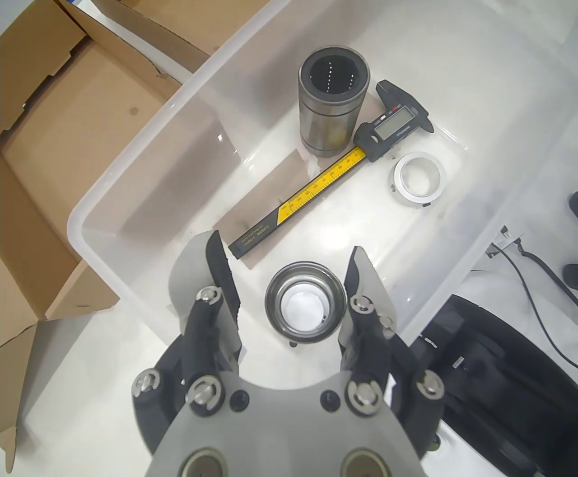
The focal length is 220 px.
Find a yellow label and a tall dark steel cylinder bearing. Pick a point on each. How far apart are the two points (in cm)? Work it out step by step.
Yellow label: pixel (356, 154), depth ≈ 20.8 cm
Tall dark steel cylinder bearing: pixel (334, 77), depth ≈ 15.9 cm
Offset across the image ≈ 5.1 cm
Depth offset = 20.8 − 15.9 = 4.9 cm
Distance = √(offset across the image² + depth offset²) = √(5.1² + 4.9²) = 7.1 cm
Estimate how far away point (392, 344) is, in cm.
8.1
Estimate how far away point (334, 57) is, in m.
0.151
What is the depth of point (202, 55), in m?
0.174
